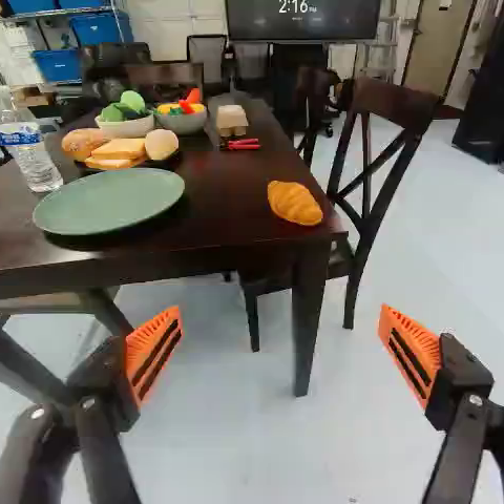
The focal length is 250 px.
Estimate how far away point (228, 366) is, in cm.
93.9
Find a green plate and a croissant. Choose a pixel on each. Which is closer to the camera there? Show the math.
Green plate: at (106, 202), depth ≈ 47.4 cm
Croissant: at (293, 202), depth ≈ 41.1 cm
Depths: 41.1 < 47.4
Closer to the camera: croissant
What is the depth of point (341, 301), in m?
1.186
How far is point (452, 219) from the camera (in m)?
1.738
